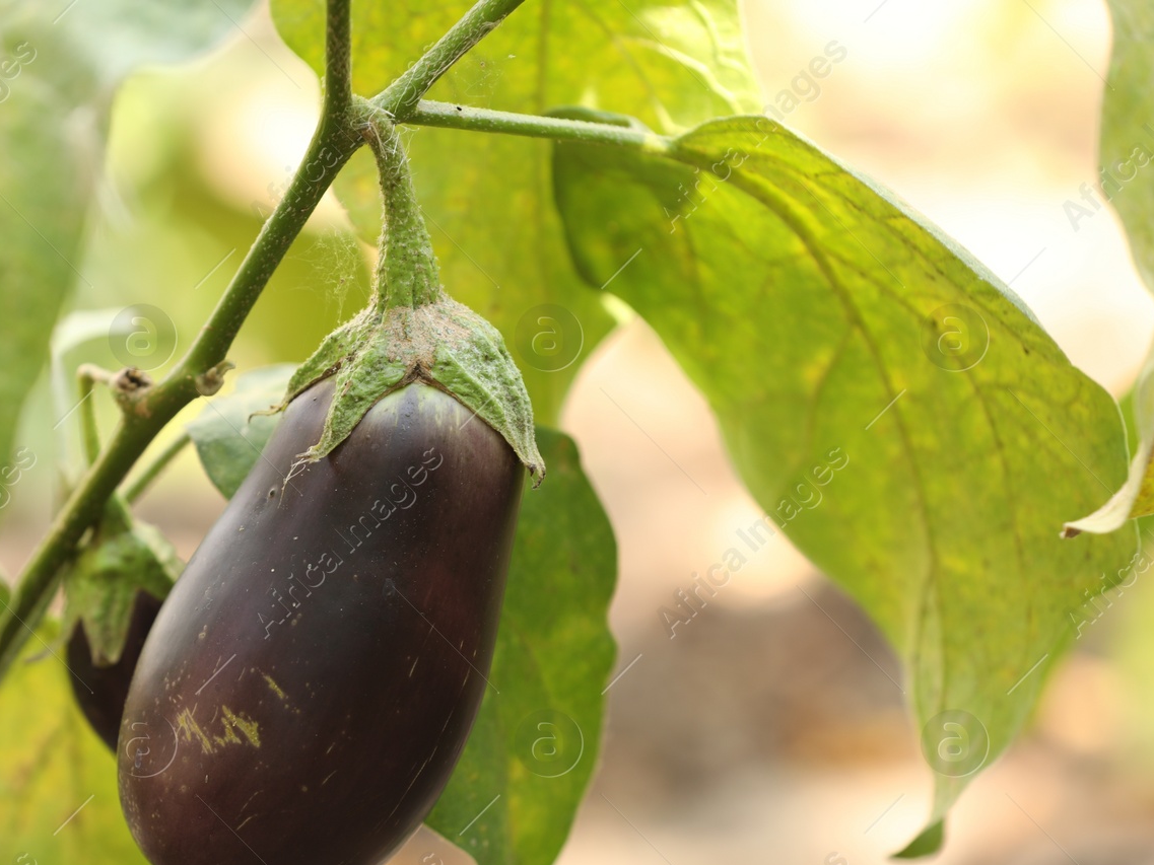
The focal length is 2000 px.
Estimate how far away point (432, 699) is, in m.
0.35
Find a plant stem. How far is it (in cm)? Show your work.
Location: (532, 125)
Edges: (411, 113), (662, 138)
Apparent size = sqrt((662 - 411)^2 + (138 - 113)^2) = 252 px
True size: about 4.6 cm
Distance = focal length * true size / apparent size = 2000 * 4.6 / 252 = 36.5 cm
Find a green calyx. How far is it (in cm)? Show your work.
Location: (415, 330)
Edges: (366, 109), (535, 482)
Apparent size = sqrt((535 - 366)^2 + (482 - 109)^2) = 409 px
True size: about 7.4 cm
Distance = focal length * true size / apparent size = 2000 * 7.4 / 409 = 36.2 cm
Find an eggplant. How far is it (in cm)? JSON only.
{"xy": [322, 652], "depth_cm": 34.3}
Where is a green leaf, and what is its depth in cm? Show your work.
Location: (868, 405)
Edges: (659, 137), (1058, 652)
Apparent size = sqrt((1058 - 659)^2 + (652 - 137)^2) = 651 px
True size: about 13.5 cm
Distance = focal length * true size / apparent size = 2000 * 13.5 / 651 = 41.5 cm
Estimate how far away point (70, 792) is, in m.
0.52
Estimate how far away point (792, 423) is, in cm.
44.5
